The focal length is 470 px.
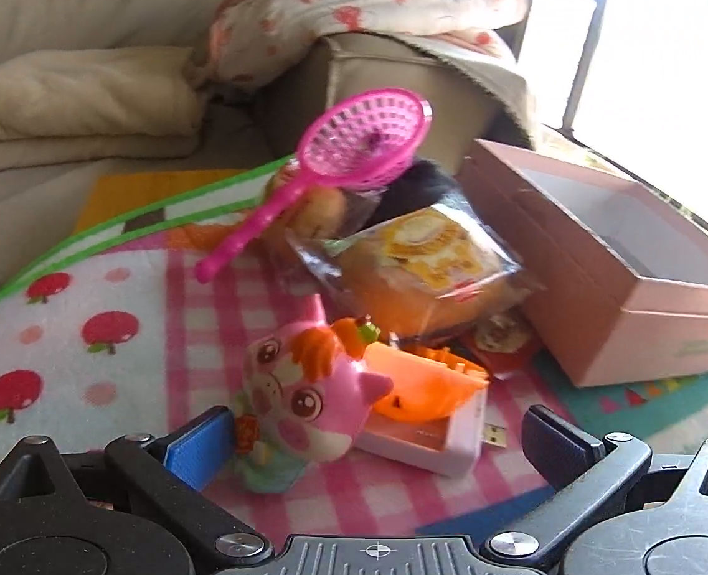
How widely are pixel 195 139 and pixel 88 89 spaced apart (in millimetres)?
165

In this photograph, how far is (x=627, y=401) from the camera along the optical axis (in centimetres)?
22.8

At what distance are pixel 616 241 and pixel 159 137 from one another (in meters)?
0.549

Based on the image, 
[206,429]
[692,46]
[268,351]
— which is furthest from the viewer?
[692,46]

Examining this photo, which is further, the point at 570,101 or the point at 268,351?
the point at 570,101

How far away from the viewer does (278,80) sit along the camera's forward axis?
592mm

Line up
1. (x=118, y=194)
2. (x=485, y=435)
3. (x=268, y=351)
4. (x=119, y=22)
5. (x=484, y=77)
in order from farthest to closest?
(x=119, y=22) → (x=484, y=77) → (x=118, y=194) → (x=485, y=435) → (x=268, y=351)

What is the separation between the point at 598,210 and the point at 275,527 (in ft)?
1.283

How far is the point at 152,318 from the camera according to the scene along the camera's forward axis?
22.1cm

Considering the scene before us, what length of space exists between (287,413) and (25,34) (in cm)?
102.0

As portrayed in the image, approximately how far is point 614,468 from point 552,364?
0.185 m

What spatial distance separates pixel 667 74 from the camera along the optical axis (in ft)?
6.206

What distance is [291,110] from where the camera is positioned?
540 mm

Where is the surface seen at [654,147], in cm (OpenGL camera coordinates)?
(162.0, 77.7, -207.3)

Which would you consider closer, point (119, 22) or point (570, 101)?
point (119, 22)

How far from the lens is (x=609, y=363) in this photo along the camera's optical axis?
209 mm

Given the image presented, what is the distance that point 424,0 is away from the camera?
1.510 ft

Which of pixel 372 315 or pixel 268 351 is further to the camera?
pixel 372 315

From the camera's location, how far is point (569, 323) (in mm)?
229

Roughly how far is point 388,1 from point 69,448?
0.509 metres

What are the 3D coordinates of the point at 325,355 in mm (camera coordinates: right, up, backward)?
(-8, -20, -134)

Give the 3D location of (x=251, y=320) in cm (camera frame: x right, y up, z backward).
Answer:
(-5.3, -1.7, -23.8)

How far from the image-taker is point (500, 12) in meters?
0.492
